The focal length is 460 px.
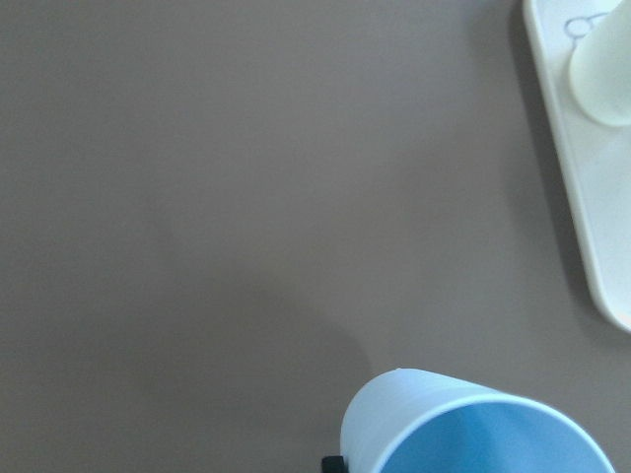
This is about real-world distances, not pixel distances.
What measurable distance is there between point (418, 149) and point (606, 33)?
129 mm

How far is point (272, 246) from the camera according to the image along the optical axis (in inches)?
10.38

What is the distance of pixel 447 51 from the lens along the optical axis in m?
0.285

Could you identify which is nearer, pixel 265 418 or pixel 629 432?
pixel 265 418

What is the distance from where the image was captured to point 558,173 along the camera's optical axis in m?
0.290

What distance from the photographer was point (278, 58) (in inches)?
10.65

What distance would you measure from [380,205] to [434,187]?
0.117 ft

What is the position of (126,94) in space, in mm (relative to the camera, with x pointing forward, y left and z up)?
(257, 106, 82)

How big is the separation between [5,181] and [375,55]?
221 mm

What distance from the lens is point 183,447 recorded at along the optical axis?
251mm

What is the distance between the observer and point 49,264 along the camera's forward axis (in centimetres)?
24.7

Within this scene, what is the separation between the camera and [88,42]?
10.09 inches

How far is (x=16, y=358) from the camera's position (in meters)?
0.242

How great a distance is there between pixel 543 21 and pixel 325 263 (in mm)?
211

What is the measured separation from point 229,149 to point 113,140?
0.063 metres

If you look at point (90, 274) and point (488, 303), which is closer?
point (90, 274)

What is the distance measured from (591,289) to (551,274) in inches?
1.08

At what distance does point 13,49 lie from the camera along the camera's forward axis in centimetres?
25.0

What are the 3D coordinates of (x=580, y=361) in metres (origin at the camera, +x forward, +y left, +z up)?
(0.285, -0.165, -0.076)

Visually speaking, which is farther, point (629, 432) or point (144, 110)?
point (629, 432)

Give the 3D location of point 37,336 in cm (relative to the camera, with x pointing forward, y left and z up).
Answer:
(24.4, 14.8, -5.2)
